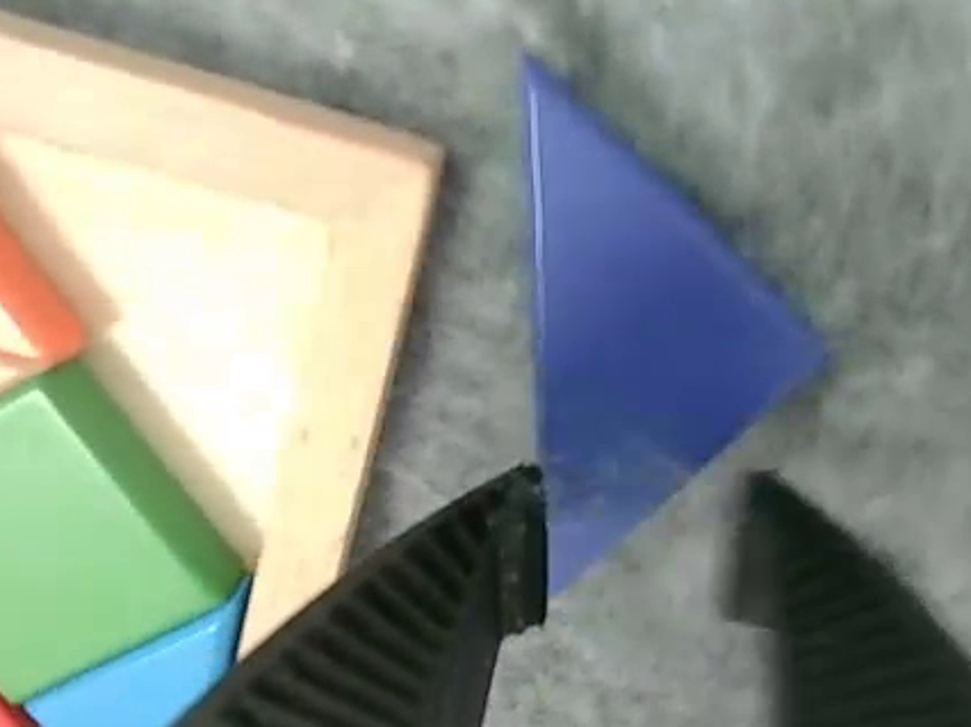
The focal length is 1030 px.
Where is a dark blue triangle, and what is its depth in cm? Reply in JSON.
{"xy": [637, 329], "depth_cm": 12.4}
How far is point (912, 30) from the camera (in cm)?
12.0
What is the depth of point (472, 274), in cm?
13.2
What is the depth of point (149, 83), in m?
0.11
